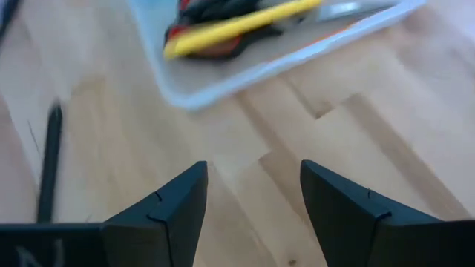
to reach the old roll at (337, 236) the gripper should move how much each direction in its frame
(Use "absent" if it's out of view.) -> absent
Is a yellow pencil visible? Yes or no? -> yes
